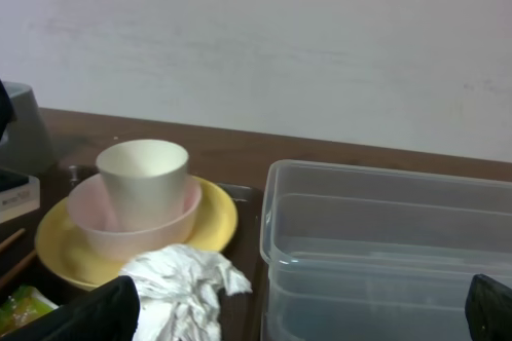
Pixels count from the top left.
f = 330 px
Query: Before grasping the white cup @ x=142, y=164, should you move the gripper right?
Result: No
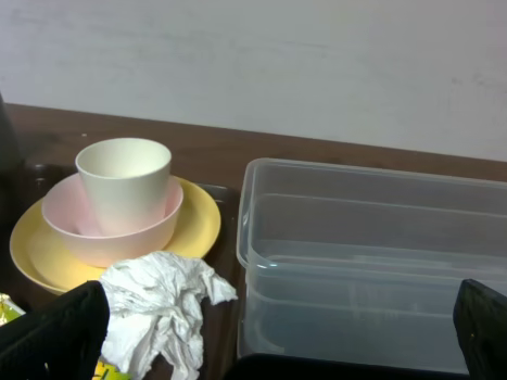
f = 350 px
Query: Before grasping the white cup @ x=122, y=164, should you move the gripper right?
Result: No
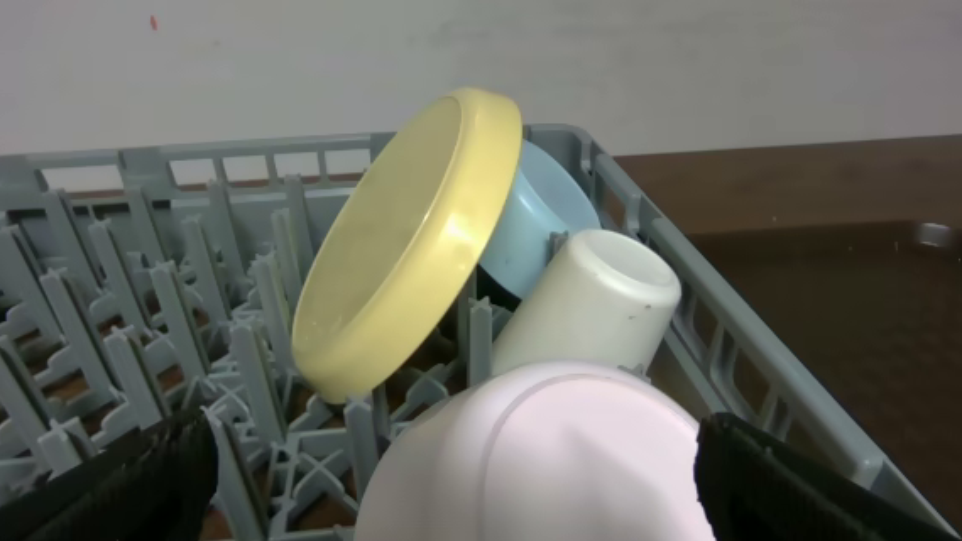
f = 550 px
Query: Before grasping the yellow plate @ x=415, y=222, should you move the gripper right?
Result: No
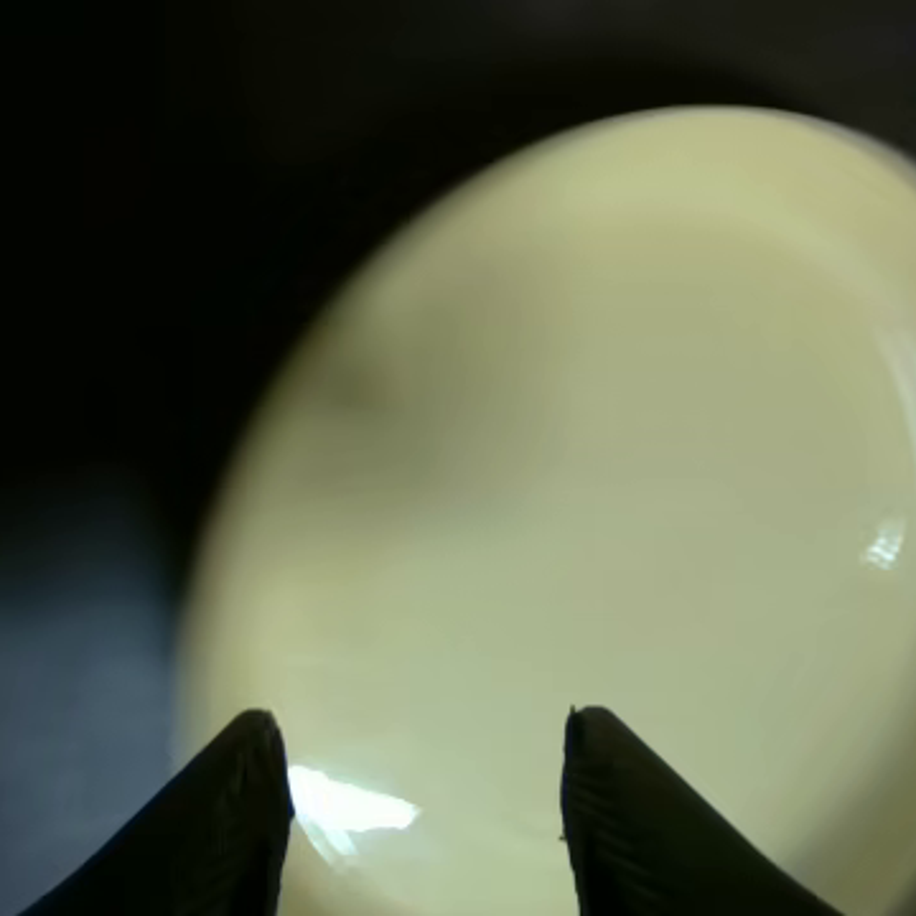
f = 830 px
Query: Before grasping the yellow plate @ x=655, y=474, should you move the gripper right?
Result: Yes
